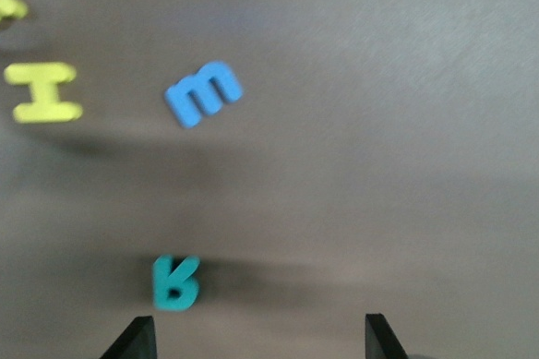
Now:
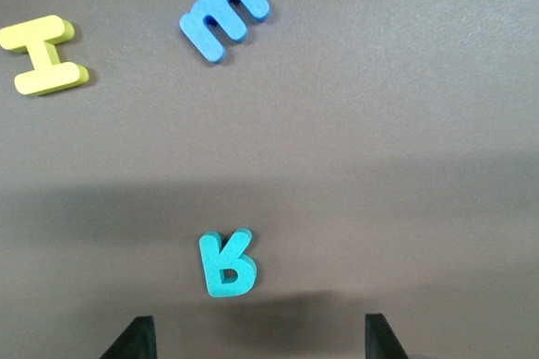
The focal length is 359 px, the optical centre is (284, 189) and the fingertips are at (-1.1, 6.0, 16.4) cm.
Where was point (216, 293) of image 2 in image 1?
[160, 307]
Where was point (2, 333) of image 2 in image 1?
out of view
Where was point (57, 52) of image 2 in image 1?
[58, 91]
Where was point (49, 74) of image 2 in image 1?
[48, 109]
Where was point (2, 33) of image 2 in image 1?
[11, 68]
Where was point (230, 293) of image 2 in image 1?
[172, 308]
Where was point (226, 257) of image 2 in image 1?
[174, 278]
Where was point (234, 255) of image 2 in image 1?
[182, 277]
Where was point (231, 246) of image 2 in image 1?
[180, 270]
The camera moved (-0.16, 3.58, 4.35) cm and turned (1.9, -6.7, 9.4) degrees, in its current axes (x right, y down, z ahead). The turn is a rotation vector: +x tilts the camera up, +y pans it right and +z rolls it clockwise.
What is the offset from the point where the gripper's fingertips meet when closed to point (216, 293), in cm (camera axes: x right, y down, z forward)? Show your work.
Match in image 1: (160, 307)
Lens distortion: small
Corrected for the turn = (160, 307) rotated by (-1.9, 6.7, -9.4) degrees = (225, 332)
Shift in y = 332 - 293 = 39 px
Pixels from centre = 332 - 189 = 143 px
Depth = (focal length * move down - pixels from centre * move ahead) / shift = (359 * 3.58 - 143 * 4.35) / 39 = (1285.22 - 622.05) / 39 = 663.17 / 39 = 17.0 cm
Right of the camera = (x - centre x) * depth / focal length = (216 - 284) * 17.0 / 359 = -3.2 cm
Down from the camera = (y - centre y) * depth / focal length = (293 - 189) * 17.0 / 359 = 4.9 cm
Offset = (right, down, depth) - fingertips = (-3.2, 4.9, 17.0) - (-1.1, 6.0, 16.4) = (-2.1, -1.1, 0.6) cm
Would the fingertips close on that exact spot? maybe
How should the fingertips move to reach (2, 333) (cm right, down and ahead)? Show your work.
Match in image 1: out of view, so can't triangulate
Depth ≈ 19.6 cm
Right of the camera ≈ -15.6 cm
Down from the camera ≈ 8.0 cm
Offset = (right, down, depth) - fingertips = (-15.6, 8.0, 19.6) - (-1.1, 6.0, 16.4) = (-14.5, 2.0, 3.2) cm
Would the fingertips close on that exact spot? no
